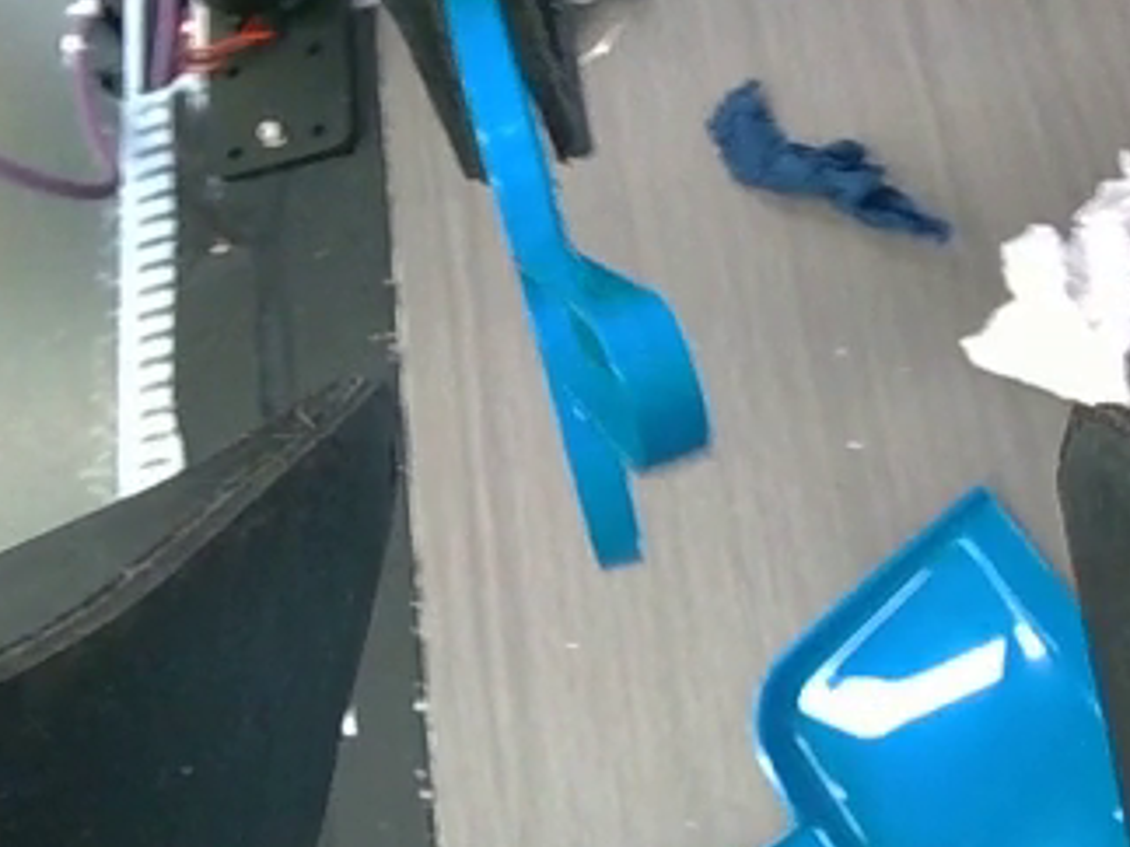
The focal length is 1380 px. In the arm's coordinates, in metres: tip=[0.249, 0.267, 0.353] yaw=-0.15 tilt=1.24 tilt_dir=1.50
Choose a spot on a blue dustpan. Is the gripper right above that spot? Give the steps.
Blue dustpan: pixel (935, 747)
Where the gripper would land: (725, 419)
Offset right in the picture: about -0.012 m (measured in the arm's xy plane; from this camera angle, the point appears right of the landing spot)
Offset up in the picture: about -0.030 m
Picture right, in the arm's axes = (cos(yaw), sin(yaw)) = (cos(-0.15), sin(-0.15)) = (0.989, -0.149)
Picture up, in the arm's axes = (-sin(yaw), cos(yaw)) = (0.149, 0.989)
Move = offset right * picture right + offset up * picture up = -0.012 * (0.989, -0.149) + (-0.030) * (0.149, 0.989) = (-0.016, -0.028) m
Goal = tip + move = (0.249, 0.267) + (-0.016, -0.028) = (0.233, 0.239) m
Distance to move = sqrt((-0.016)^2 + (-0.028)^2) = 0.032 m
Lined up (within 0.02 m)? 0.032 >= 0.02, so no
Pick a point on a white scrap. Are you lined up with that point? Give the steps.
White scrap: pixel (1068, 334)
Where the gripper would land: (725, 419)
Offset right in the picture: about 0.040 m
Offset up in the picture: about 0.101 m
Picture right, in the arm's axes = (cos(yaw), sin(yaw)) = (cos(-0.15), sin(-0.15)) = (0.989, -0.149)
Picture up, in the arm's axes = (-sin(yaw), cos(yaw)) = (0.149, 0.989)
Move = offset right * picture right + offset up * picture up = 0.040 * (0.989, -0.149) + 0.101 * (0.149, 0.989) = (0.055, 0.094) m
Goal = tip + move = (0.249, 0.267) + (0.055, 0.094) = (0.304, 0.361) m
Distance to move = sqrt(0.055^2 + 0.094^2) = 0.109 m
Lined up (within 0.02 m)? 0.109 >= 0.02, so no
